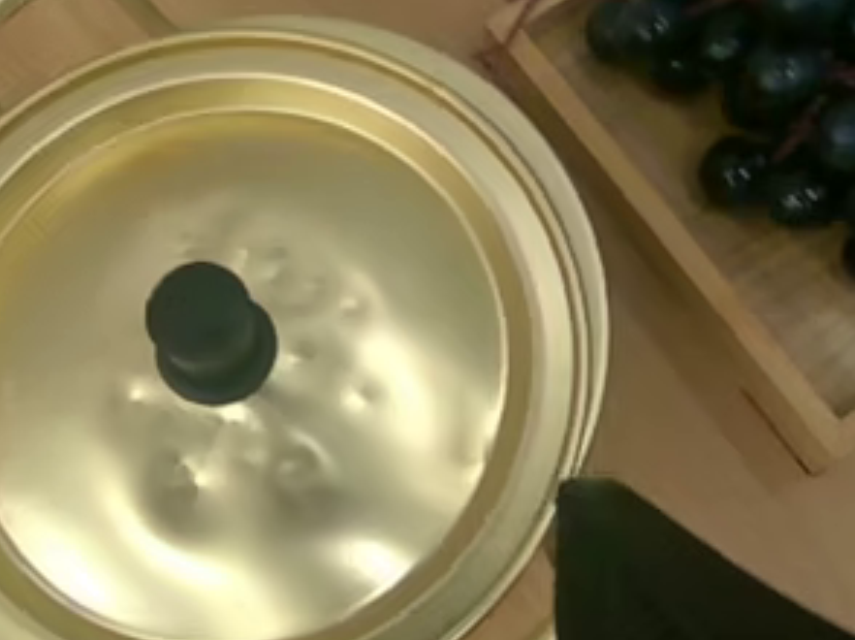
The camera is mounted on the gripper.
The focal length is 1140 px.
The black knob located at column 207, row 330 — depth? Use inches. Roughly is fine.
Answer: I'd say 10 in.
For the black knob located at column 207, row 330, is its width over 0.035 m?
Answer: No
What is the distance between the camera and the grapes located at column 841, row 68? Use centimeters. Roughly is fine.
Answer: I'd say 30 cm.
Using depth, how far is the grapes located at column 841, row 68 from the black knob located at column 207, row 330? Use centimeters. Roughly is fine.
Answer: Looks like 18 cm.
